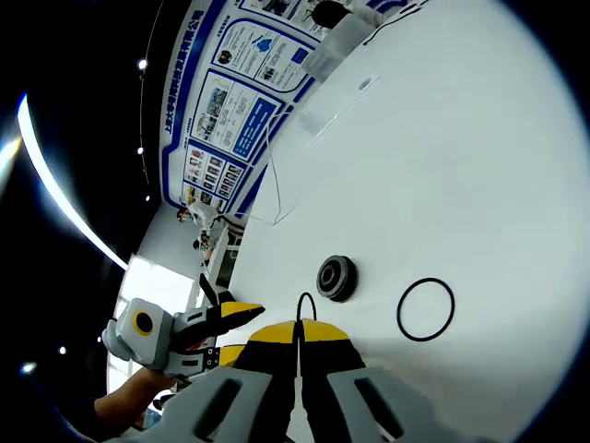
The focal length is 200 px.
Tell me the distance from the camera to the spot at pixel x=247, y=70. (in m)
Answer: 1.57 m
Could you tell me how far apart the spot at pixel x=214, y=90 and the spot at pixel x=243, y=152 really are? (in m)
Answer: 1.07 m
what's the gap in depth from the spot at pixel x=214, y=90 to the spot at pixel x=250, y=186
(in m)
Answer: 1.54 m
